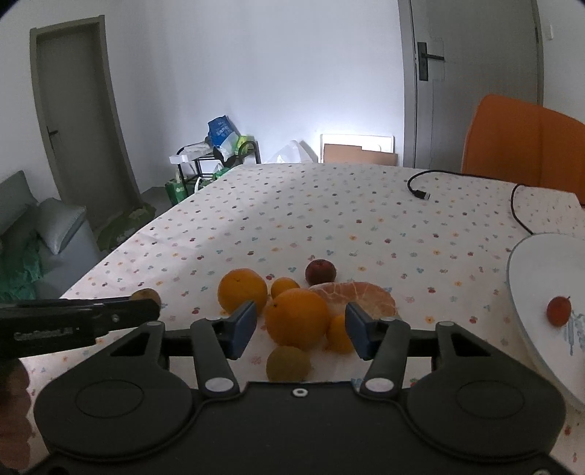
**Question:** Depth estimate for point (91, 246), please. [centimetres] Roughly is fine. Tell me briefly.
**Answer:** The distance from the camera to point (91, 246) is 121 cm.

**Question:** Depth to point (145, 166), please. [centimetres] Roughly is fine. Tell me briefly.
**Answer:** The range from the camera to point (145, 166) is 234 cm.

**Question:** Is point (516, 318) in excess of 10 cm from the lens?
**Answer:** yes

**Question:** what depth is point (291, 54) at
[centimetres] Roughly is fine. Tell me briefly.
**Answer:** The distance from the camera to point (291, 54) is 142 cm.

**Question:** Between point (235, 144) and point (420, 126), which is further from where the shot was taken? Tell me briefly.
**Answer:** Looking at point (420, 126) and point (235, 144), the one further back is point (235, 144).

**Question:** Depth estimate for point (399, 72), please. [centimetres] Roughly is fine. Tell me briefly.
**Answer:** The distance between the lens and point (399, 72) is 127 cm.

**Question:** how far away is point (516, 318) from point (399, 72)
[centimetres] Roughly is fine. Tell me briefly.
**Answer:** Measured in 3D, the distance from point (399, 72) to point (516, 318) is 159 cm.

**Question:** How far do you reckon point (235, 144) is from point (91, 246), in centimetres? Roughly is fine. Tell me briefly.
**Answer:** The straight-line distance between point (235, 144) and point (91, 246) is 115 cm.

